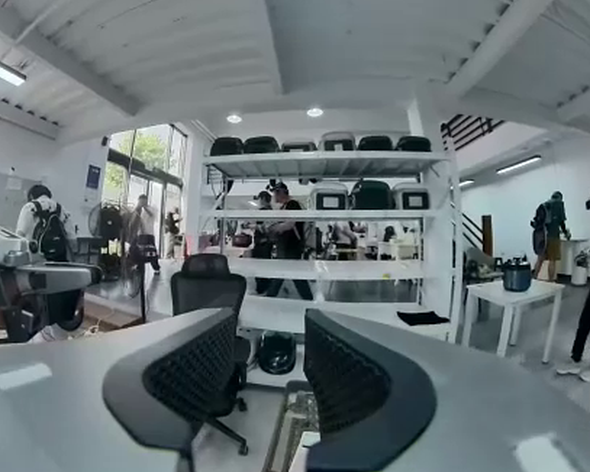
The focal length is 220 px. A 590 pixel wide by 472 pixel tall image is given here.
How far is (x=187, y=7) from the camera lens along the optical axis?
91.5 cm

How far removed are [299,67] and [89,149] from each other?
4.22 m

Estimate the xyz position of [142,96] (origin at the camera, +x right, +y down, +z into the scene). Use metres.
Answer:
(-1.787, -1.626, 1.875)

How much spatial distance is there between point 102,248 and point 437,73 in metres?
5.91

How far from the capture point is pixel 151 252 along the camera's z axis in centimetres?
177.8

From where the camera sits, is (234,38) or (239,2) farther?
(234,38)

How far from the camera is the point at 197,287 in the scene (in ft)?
4.50

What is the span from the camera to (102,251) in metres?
3.39

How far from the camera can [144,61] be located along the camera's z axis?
4.412 feet

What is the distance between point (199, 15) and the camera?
1004 millimetres

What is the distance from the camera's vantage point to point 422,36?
4.165 feet

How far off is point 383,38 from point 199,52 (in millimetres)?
1619

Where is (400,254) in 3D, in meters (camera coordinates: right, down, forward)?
(1.947, 0.363, 3.922)

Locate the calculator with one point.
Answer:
(302, 456)

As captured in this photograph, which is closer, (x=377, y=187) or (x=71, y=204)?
(x=377, y=187)

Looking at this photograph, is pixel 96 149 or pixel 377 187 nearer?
pixel 377 187

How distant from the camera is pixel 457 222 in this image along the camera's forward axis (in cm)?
140.9

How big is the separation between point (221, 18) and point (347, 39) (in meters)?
1.05
